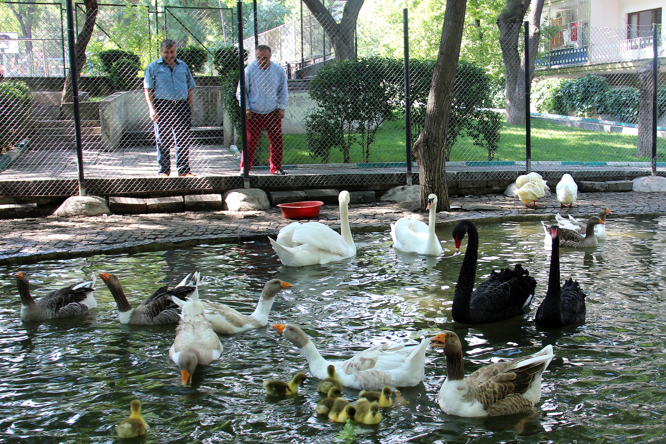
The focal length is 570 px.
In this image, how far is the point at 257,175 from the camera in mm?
11477

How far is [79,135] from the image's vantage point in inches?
409

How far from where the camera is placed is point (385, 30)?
46.3m

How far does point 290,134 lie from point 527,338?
12437 mm

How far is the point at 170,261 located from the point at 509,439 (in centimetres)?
538

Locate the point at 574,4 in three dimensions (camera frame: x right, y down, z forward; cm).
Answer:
(1496, -1351, 3556)

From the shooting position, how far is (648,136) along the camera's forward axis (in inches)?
618

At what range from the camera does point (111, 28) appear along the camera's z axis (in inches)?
1285

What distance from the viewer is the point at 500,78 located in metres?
34.6

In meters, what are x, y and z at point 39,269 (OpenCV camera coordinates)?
(-3.79, 0.61, 7.39)

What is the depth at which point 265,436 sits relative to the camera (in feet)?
11.8

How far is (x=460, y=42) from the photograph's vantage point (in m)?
10.3

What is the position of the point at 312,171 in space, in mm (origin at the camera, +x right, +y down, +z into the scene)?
(-445, -1111, 12633)

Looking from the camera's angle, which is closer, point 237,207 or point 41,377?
point 41,377

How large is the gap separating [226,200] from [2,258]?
4276 mm

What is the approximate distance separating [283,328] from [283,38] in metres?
19.0

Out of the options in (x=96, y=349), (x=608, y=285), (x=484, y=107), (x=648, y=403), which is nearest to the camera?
(x=648, y=403)

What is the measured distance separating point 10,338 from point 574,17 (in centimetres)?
3768

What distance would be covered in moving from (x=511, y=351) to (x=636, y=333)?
1162 mm

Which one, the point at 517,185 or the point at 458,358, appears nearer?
the point at 458,358

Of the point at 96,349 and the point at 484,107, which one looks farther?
the point at 484,107

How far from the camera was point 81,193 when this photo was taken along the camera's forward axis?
10602 millimetres

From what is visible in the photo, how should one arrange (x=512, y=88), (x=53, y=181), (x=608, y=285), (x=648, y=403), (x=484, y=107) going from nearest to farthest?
(x=648, y=403) < (x=608, y=285) < (x=53, y=181) < (x=484, y=107) < (x=512, y=88)
